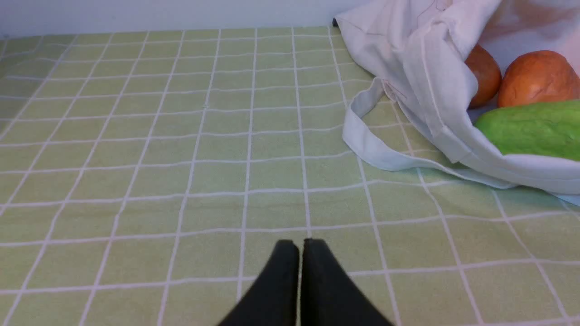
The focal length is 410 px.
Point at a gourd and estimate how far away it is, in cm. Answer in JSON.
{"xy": [530, 129], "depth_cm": 28.5}
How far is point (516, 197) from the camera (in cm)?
30.6
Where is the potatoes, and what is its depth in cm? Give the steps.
Position in the image: (485, 74)
Opposite edges: (481, 46), (486, 103)
Size in the image = sqrt((486 - 481)**2 + (103 - 46)**2) = 57 px
Actual size ~ 5.1 cm
Distance = focal length * actual size / size in the image = 410 * 5.1 / 57 = 36.7 cm
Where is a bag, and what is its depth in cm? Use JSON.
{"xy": [407, 59], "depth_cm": 31.1}
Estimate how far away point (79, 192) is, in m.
0.326
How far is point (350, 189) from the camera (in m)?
0.318
